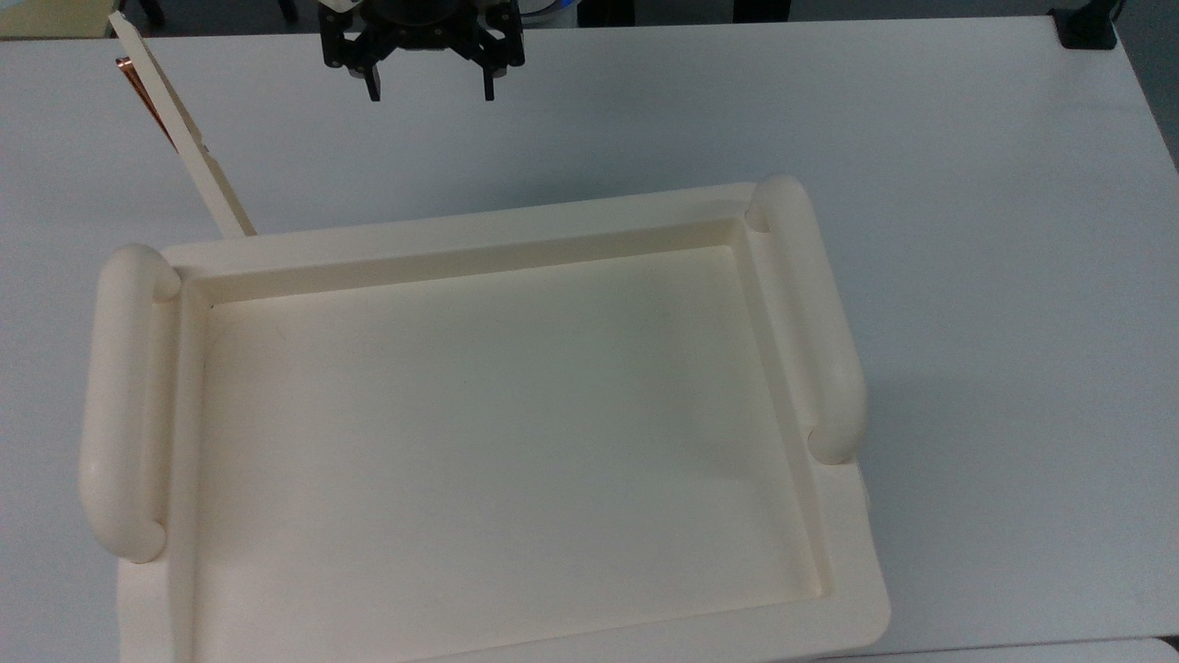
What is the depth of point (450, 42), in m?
0.613
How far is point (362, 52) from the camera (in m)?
0.627
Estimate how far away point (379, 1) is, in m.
0.553
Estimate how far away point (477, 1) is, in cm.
59.9
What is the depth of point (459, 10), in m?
0.591
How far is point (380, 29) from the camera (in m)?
0.603
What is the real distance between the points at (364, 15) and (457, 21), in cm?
6.6
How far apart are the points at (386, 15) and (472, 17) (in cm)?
6.7
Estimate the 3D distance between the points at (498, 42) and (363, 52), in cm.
10.4
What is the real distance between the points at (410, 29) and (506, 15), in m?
0.072
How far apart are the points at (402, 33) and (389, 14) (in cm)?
3.7
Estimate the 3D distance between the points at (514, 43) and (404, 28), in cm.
8.2
